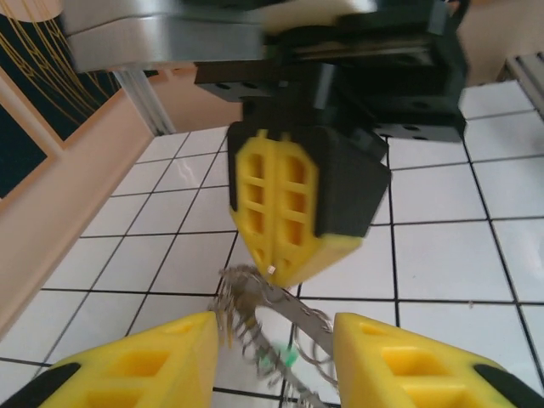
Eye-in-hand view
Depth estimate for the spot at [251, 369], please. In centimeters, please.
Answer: 32.0 centimeters, roughly.
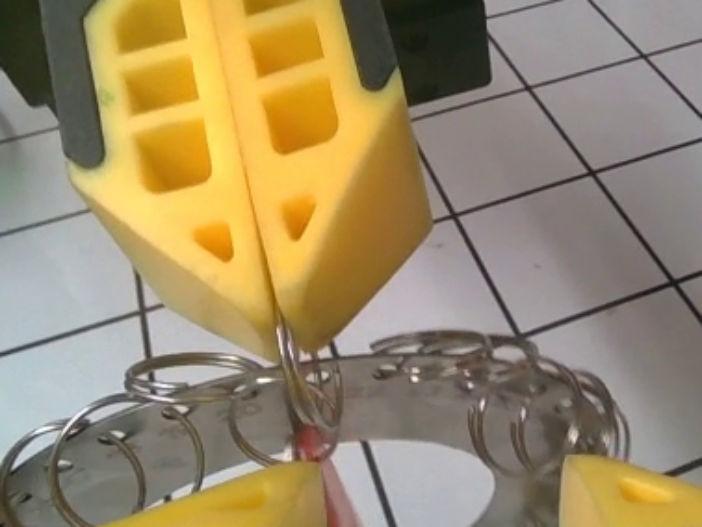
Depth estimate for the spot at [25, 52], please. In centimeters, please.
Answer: 14.9 centimeters, roughly.
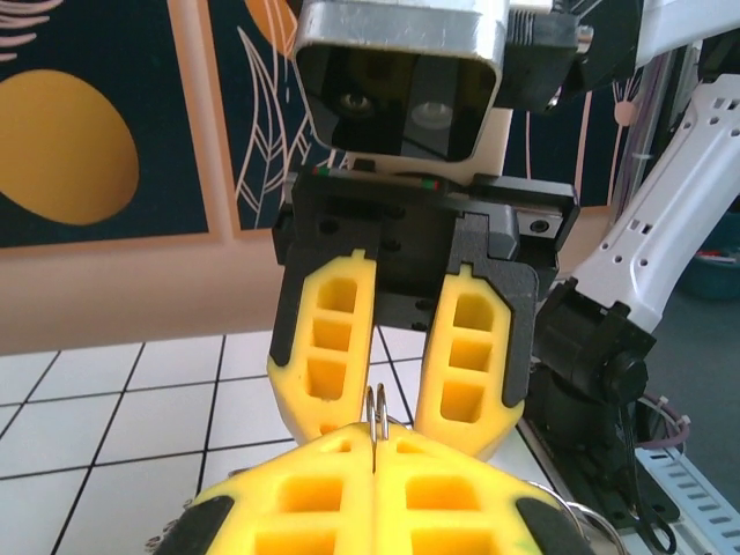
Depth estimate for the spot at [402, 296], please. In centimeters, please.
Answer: 16.8 centimeters, roughly.
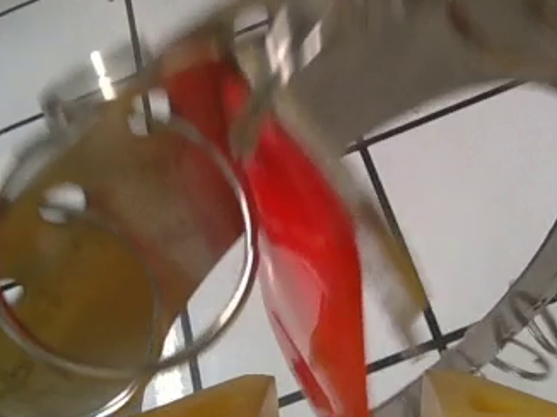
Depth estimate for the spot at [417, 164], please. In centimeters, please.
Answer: 30.1 centimeters, roughly.
